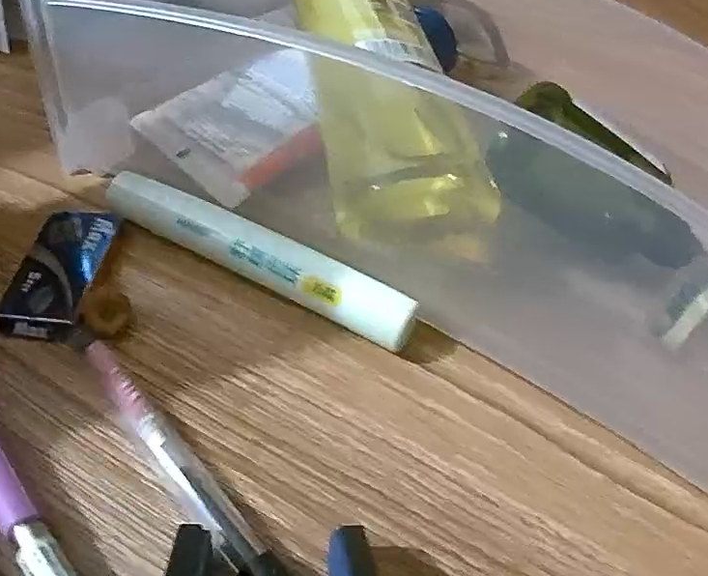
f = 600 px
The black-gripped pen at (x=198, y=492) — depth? 126 mm
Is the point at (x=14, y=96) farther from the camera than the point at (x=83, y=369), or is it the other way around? the point at (x=14, y=96)
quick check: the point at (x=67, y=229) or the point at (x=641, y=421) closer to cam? the point at (x=641, y=421)
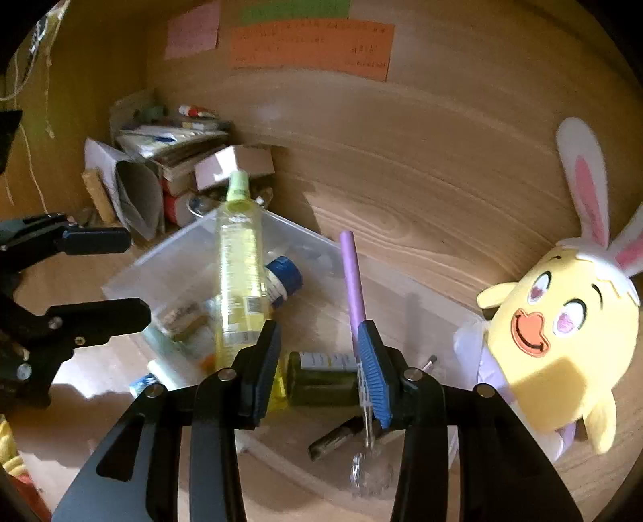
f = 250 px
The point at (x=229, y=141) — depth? 302 mm
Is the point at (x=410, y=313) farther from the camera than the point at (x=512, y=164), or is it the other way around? the point at (x=410, y=313)
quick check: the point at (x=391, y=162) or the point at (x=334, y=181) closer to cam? the point at (x=391, y=162)
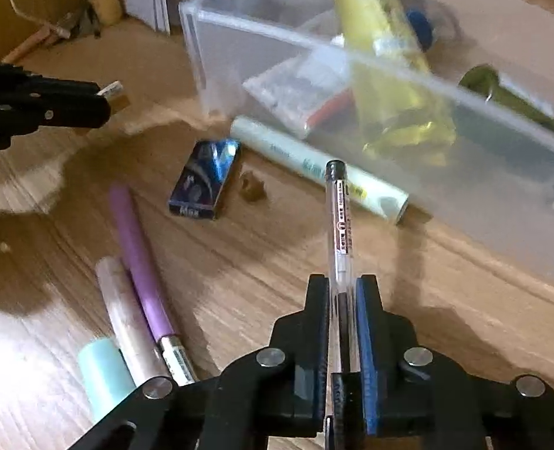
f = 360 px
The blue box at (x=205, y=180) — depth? 187 mm
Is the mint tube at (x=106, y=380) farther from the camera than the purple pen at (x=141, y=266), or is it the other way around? the purple pen
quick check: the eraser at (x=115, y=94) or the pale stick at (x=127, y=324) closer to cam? the pale stick
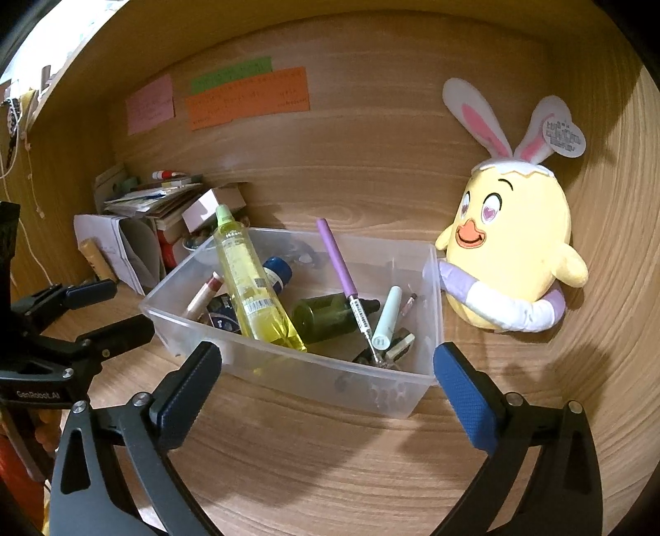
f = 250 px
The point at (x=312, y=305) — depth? 222 mm
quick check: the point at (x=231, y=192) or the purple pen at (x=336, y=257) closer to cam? the purple pen at (x=336, y=257)
